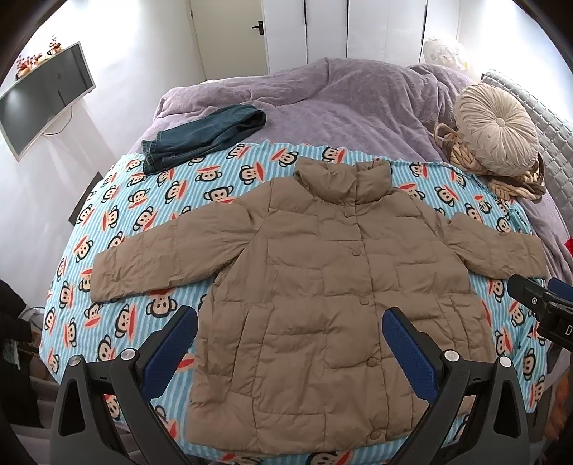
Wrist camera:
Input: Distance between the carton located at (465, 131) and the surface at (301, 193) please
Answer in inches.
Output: Not in the image.
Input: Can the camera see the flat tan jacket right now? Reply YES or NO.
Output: YES.
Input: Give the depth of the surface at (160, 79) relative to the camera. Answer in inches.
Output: 58.1
